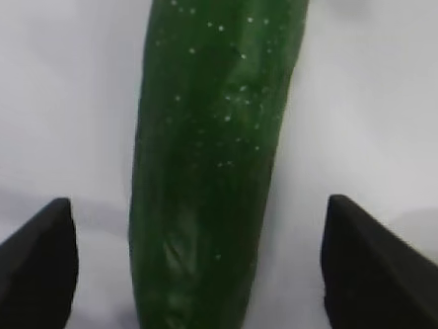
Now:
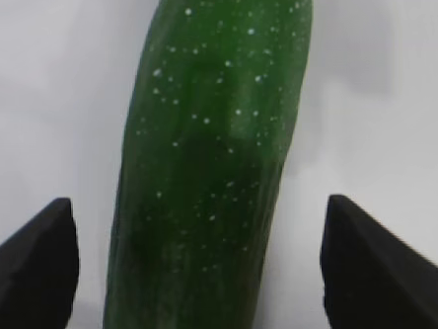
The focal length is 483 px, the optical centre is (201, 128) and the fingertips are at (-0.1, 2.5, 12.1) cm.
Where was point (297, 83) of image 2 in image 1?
out of view
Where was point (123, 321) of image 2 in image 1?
[149, 214]
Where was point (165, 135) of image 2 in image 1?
[182, 44]
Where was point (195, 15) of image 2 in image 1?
out of view
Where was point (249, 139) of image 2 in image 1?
[260, 46]
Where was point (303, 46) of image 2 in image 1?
out of view
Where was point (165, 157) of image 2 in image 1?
[182, 64]
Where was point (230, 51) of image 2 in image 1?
out of view
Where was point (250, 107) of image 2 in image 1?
[260, 15]
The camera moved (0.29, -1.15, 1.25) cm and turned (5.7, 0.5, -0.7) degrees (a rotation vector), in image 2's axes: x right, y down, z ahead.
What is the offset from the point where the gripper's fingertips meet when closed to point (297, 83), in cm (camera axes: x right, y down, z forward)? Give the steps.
In image 1: out of view, so can't triangulate
Depth ≈ 12.6 cm
Right of the camera = (x − centre x) × depth / focal length = (297 − 201) × 12.6 / 483 = 2.5 cm
Down from the camera = (y − centre y) × depth / focal length = (83 − 128) × 12.6 / 483 = -1.2 cm
Offset = (right, down, depth) − fingertips = (2.5, -1.2, 12.6) − (-0.1, 2.5, 12.1) = (2.6, -3.7, 0.5) cm
Would closing now pinch that exact spot? no
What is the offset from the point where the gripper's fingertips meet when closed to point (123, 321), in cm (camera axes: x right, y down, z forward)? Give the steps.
In image 1: (149, 214)
Lens distortion: small
Without the rotation = (149, 214) rotated by (-5.7, -0.5, 0.7) degrees = (142, 264)
Disparity in y = 264 − 321 = -57 px
Pixels from centre = 264 − 128 = 136 px
Depth = (focal length × move down − pixels from centre × move ahead) / disparity = (483 × (-1.15) − 136 × 1.25) / (-57) = (-555.45 − 170) / (-57) = -725.45 / (-57) = 12.7 cm
Right of the camera = (x − centre x) × depth / focal length = (123 − 201) × 12.7 / 483 = -2.1 cm
Down from the camera = (y − centre y) × depth / focal length = (321 − 128) × 12.7 / 483 = 5.1 cm
Offset = (right, down, depth) − fingertips = (-2.1, 5.1, 12.7) − (-0.1, 2.5, 12.1) = (-2.0, 2.6, 0.6) cm
Would closing now pinch that exact spot? no
